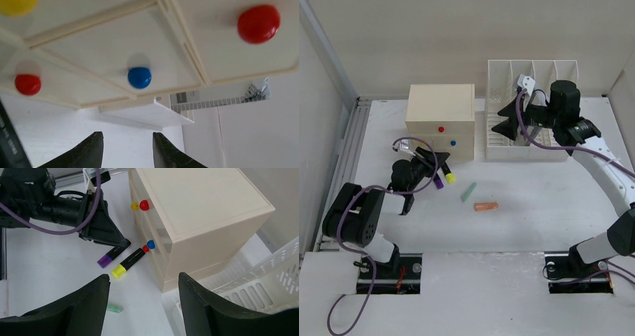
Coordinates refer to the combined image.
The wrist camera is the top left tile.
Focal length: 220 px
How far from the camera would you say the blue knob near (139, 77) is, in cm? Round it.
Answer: 17
